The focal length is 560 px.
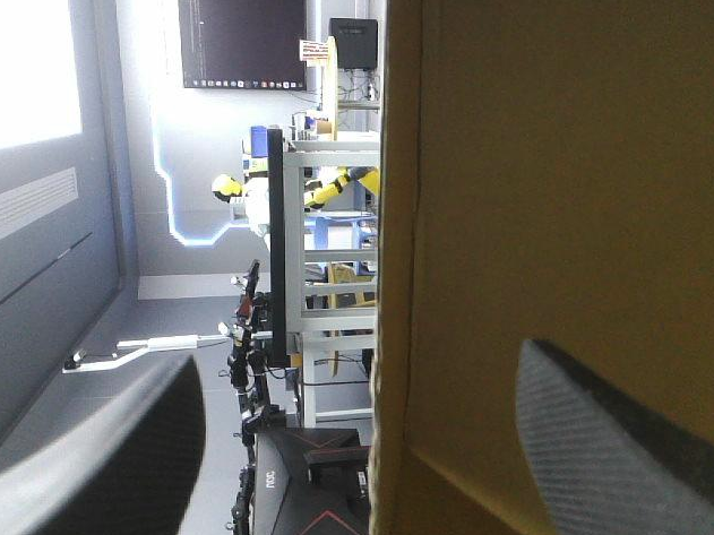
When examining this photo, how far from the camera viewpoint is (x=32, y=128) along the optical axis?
13.786 feet

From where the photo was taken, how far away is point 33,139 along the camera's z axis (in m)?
4.22

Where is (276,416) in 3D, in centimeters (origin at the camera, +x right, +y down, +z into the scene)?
(-32.9, 61.1, 233.0)

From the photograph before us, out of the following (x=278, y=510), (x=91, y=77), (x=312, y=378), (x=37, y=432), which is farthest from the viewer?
(x=91, y=77)

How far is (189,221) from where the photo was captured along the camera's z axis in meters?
5.83

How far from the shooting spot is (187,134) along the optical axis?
5.50 meters

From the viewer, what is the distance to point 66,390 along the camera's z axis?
4431 millimetres

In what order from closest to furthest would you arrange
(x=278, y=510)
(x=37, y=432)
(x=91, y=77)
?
1. (x=278, y=510)
2. (x=37, y=432)
3. (x=91, y=77)

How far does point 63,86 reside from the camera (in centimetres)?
464.7

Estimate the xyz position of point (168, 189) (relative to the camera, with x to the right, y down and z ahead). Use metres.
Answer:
(-1.926, -0.799, 5.676)

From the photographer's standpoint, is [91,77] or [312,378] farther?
[91,77]

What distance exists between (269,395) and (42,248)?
303.0 centimetres

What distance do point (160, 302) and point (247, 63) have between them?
8.513 ft

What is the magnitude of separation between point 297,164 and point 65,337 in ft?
12.70

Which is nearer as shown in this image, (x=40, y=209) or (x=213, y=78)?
(x=40, y=209)

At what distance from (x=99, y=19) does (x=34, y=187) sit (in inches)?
71.53

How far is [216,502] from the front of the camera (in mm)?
3537

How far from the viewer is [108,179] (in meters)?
5.48

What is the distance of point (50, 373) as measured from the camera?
4495 millimetres

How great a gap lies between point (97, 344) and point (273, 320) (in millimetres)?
3836

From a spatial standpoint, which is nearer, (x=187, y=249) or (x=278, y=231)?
(x=278, y=231)

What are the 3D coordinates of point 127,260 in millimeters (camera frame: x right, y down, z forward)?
(-2385, -73, 5825)

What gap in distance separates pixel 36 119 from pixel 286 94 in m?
2.21
